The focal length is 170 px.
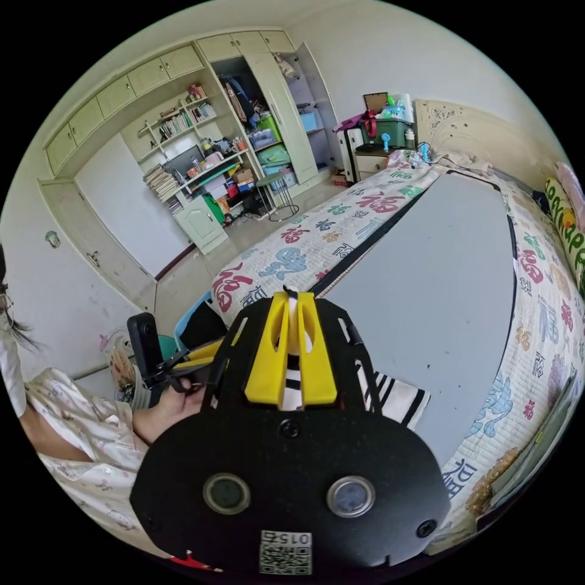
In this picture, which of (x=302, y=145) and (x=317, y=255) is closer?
(x=317, y=255)

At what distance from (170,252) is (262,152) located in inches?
103.42

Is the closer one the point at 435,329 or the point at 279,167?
the point at 435,329

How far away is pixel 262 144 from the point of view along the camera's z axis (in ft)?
7.140

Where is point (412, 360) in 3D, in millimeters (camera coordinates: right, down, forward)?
(310, 161, 348)

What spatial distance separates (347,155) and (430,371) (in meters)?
3.068

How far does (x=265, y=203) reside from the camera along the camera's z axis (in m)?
2.749

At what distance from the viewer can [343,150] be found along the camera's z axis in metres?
2.044

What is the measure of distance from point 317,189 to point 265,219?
1219mm

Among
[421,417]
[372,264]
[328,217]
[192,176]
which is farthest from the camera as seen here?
[192,176]

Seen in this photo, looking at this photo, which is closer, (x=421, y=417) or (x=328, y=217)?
(x=421, y=417)

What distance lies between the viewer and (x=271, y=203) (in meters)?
2.800

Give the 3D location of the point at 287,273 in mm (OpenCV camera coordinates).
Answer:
(-11, -101, 736)

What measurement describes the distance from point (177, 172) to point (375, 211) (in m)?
2.863

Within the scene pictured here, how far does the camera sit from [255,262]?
0.874m

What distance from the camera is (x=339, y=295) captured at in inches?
21.69

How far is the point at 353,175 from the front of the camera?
2.311 meters

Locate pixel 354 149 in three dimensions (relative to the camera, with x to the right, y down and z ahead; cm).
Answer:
(98.1, -220.9, 189.9)

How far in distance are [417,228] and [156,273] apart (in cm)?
414.2

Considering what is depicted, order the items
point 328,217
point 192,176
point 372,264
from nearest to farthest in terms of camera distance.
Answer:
1. point 372,264
2. point 328,217
3. point 192,176

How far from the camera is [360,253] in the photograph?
0.636 metres

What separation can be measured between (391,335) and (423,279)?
238 millimetres

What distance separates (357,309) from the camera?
0.494 metres
